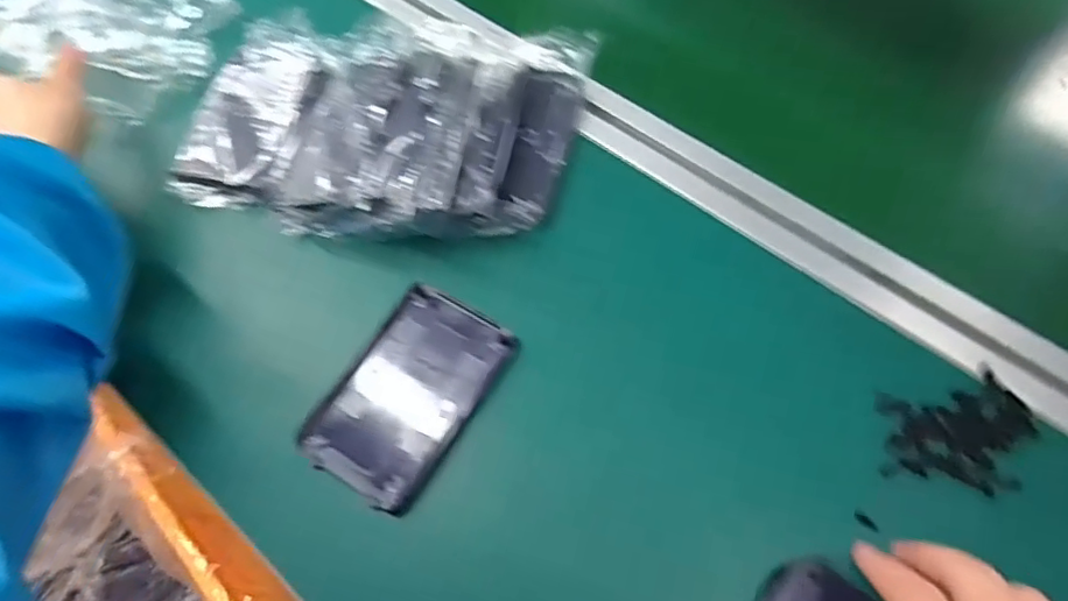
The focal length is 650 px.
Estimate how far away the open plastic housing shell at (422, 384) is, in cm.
34.5
